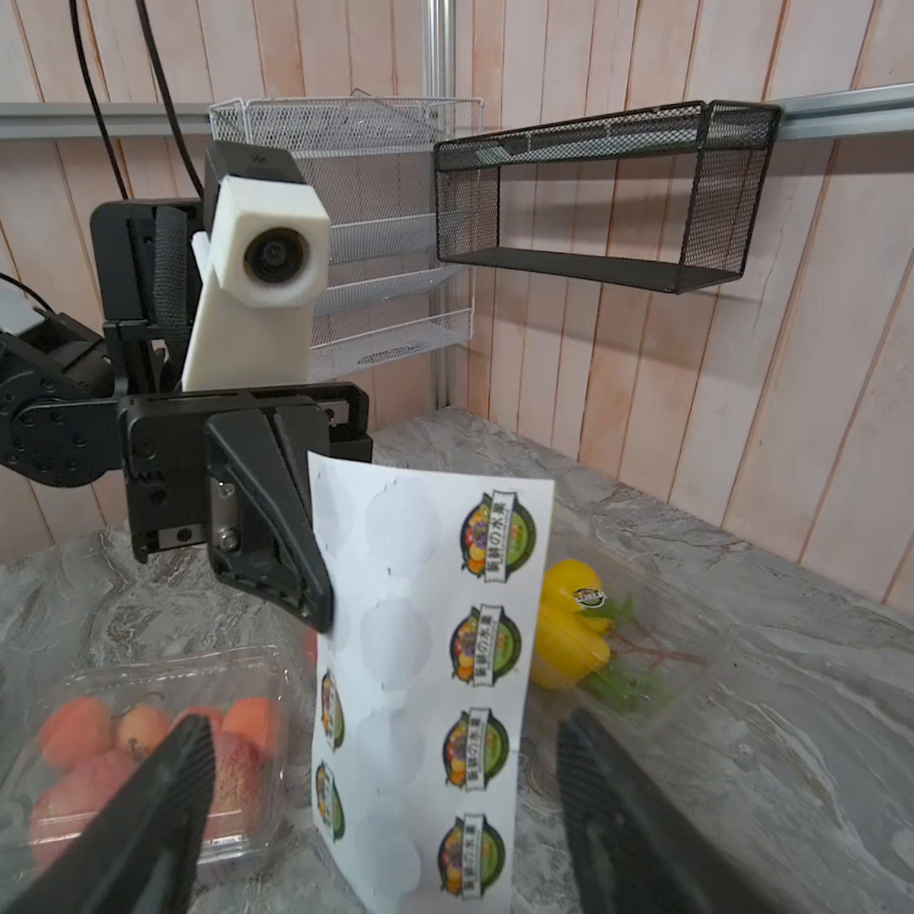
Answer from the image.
What distance along the pointing axis separates the jaws from the curled white sticker sheet near column 431, row 544, in centimeters? Reply in plain English.
To be level with the curled white sticker sheet near column 431, row 544, the gripper must still advance 4.2 cm.
What would it take, sideways and vertically, for the arm to point at the curled white sticker sheet near column 431, row 544, in centimeters? Reply in plain English.
Centering the claw on the curled white sticker sheet near column 431, row 544 means moving it 0.9 cm right and 1.1 cm up.
